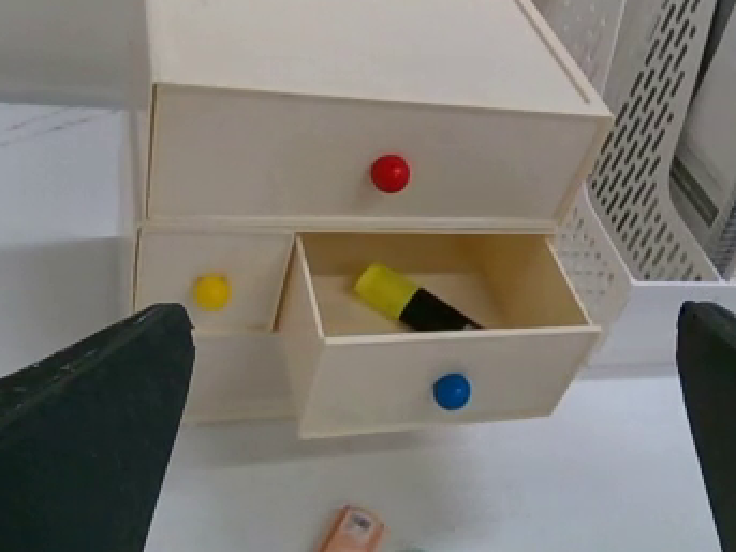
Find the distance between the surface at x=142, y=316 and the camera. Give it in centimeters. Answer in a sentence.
From the viewpoint of this photo, the surface at x=142, y=316 is 14.0 centimeters away.

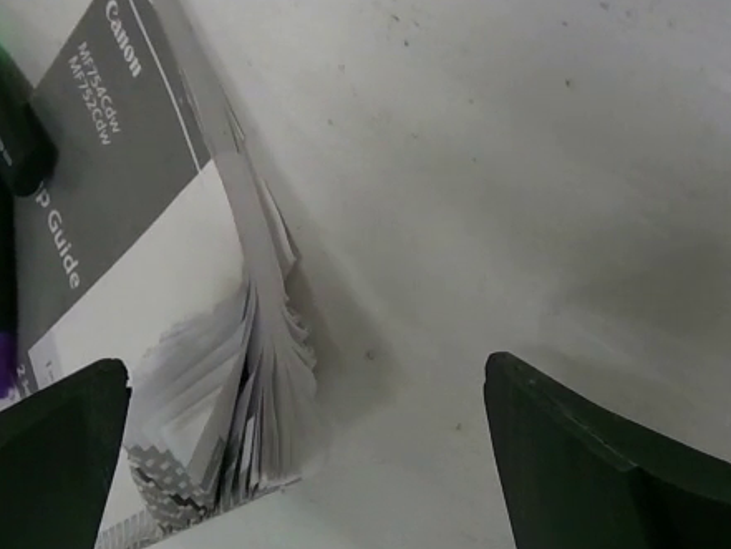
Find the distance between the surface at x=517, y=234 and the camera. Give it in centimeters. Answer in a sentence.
From the viewpoint of this photo, the surface at x=517, y=234 is 16.4 centimeters away.

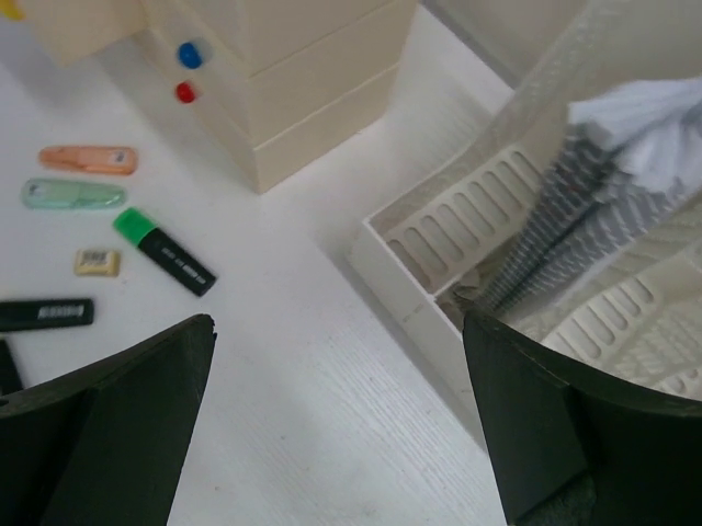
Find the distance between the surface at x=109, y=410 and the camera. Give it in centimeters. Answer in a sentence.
From the viewpoint of this photo, the surface at x=109, y=410 is 8.5 centimeters away.

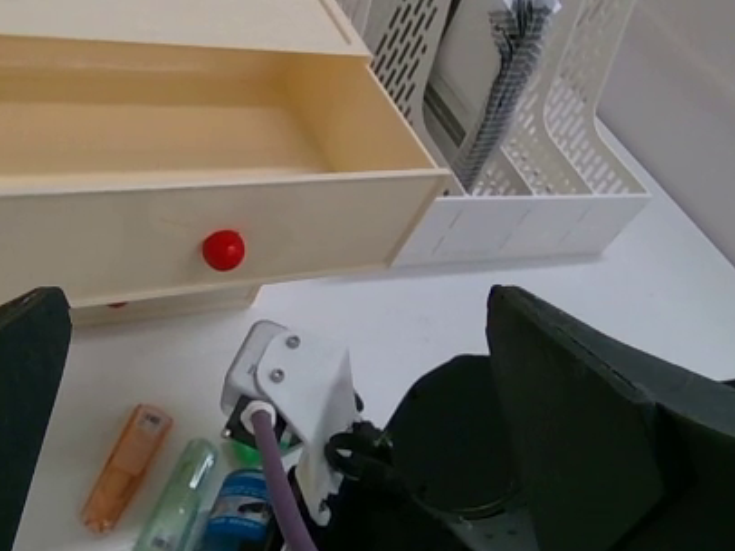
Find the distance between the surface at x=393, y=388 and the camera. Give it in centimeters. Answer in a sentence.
From the viewpoint of this photo, the surface at x=393, y=388 is 56.5 centimeters away.

